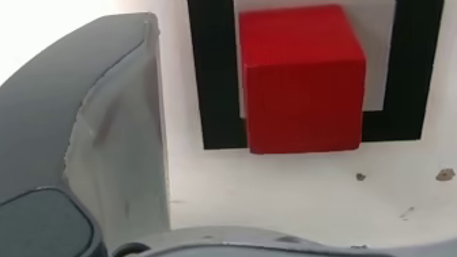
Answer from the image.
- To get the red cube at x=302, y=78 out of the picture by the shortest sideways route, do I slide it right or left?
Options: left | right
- right
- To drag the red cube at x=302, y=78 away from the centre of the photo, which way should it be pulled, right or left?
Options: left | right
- right
